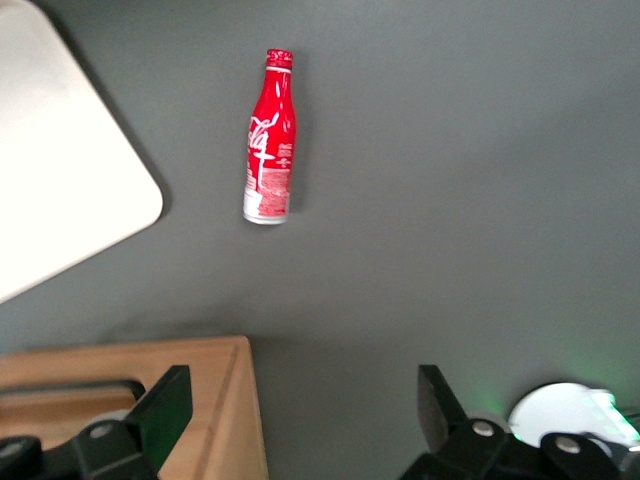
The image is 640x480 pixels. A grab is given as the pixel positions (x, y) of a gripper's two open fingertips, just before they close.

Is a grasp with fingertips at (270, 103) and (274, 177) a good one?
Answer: No

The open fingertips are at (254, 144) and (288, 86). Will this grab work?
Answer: No

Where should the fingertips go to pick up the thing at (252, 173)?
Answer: [[241, 136], [304, 144]]

